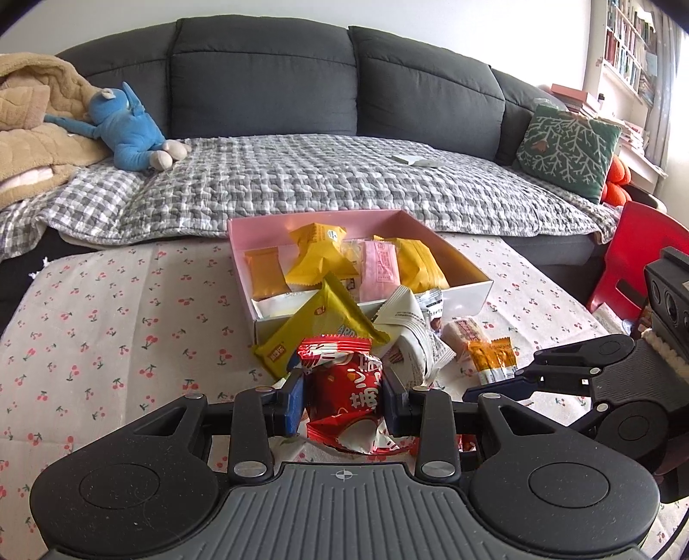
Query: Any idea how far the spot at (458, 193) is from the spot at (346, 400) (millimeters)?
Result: About 518 mm.
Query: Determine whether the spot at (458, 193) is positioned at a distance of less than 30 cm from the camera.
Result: No.
